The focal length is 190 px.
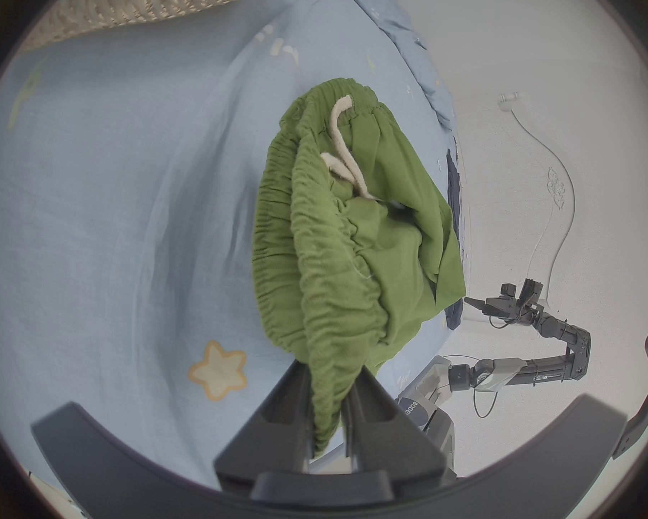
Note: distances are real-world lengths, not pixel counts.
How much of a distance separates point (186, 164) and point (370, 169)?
0.375ft

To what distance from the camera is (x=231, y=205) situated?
0.10 m

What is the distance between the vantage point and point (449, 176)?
0.58 metres

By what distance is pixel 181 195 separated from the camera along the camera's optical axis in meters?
0.08

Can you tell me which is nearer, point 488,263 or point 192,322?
point 192,322

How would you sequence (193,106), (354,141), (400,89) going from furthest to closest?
(400,89), (354,141), (193,106)

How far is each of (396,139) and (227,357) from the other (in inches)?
7.70

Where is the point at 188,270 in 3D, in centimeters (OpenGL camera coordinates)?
(-6.9, -0.6, -8.1)

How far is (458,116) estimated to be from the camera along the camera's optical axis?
2.863 ft

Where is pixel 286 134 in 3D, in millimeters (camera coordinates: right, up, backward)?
(-20, 65, -85)

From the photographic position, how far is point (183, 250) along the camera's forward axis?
0.261ft

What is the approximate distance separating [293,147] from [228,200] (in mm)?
47

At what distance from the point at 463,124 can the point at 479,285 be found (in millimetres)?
1021

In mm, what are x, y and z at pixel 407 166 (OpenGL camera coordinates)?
(67, 75, -132)

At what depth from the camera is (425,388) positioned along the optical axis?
0.37 meters

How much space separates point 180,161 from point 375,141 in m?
0.12

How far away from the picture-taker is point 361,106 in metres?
0.11

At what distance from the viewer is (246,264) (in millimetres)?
104

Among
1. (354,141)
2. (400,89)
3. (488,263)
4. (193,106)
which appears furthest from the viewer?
(488,263)

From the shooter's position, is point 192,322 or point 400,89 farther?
point 400,89

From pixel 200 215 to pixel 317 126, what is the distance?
0.08 metres

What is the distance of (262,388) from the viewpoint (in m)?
0.11

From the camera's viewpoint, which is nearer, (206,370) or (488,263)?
(206,370)
